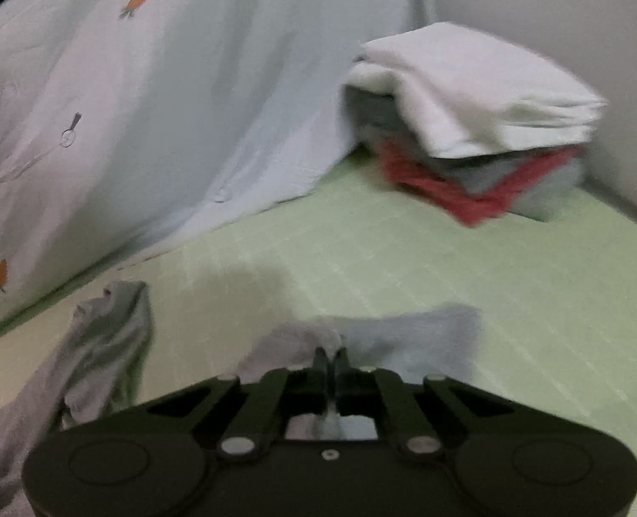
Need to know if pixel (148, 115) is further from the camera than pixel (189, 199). nope
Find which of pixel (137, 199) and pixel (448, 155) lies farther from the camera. pixel (137, 199)
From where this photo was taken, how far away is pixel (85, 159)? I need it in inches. 13.9 in
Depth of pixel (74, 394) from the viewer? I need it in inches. 9.2 in
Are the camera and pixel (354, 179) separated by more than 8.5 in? yep
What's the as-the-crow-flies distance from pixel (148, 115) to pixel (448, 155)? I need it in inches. 15.6 in
